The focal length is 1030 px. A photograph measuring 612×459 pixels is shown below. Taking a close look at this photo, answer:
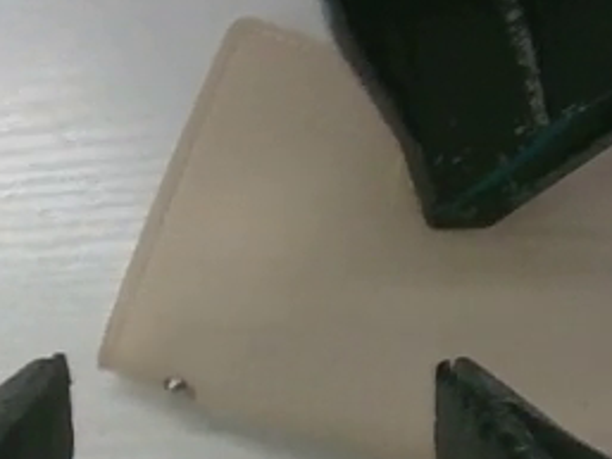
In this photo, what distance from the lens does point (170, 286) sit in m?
0.203

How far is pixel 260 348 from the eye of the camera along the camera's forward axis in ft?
0.655

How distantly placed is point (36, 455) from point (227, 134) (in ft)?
0.332

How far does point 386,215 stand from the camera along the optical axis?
20.4 centimetres

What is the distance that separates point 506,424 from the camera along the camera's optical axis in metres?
0.113

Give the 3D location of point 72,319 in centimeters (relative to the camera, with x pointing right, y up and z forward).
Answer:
(-4.8, -1.8, 20.7)

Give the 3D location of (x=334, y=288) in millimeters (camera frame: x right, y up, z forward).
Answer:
(5, -12, 201)

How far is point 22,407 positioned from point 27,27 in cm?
12.3

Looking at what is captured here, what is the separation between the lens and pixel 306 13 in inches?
8.83

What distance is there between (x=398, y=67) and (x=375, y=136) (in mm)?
54

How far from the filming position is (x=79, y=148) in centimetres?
21.4

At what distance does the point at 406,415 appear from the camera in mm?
196

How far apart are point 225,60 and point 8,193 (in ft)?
0.173

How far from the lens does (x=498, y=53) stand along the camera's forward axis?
151 millimetres

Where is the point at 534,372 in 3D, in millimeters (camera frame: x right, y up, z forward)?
(43, -27, 198)

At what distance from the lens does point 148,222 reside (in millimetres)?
209
